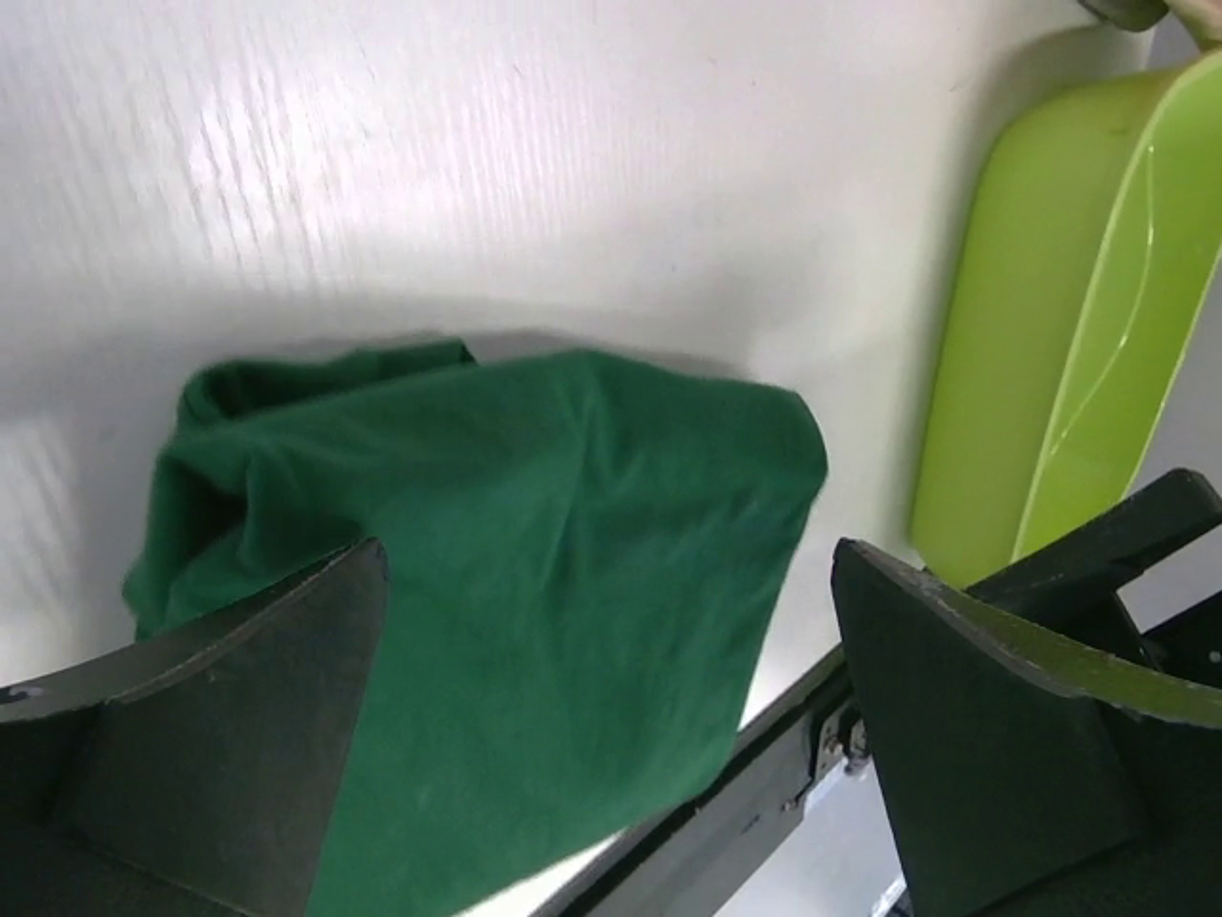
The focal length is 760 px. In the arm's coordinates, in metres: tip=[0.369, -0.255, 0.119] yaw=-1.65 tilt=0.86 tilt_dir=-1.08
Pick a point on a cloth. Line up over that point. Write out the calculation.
Cloth: at (587, 516)
Where the gripper would land: (418, 451)
Gap right in the image ≈ 0.061 m
Gap up in the image ≈ -0.045 m
Image right, in the arm's axes = (cos(yaw), sin(yaw)) = (cos(-1.65), sin(-1.65)) = (-0.079, -0.997)
Image up, in the arm's axes = (-sin(yaw), cos(yaw)) = (0.997, -0.079)
Move = gap right · image right + gap up · image up = 0.061 · (-0.079, -0.997) + (-0.045) · (0.997, -0.079) = (-0.050, -0.057) m
Target = tip + move = (0.369, -0.255) + (-0.050, -0.057) = (0.319, -0.312) m
Distance to move = √((-0.050)² + (-0.057)²) = 0.076 m
Already lined up (within 0.02 m)? 0.076 ≥ 0.02, so no
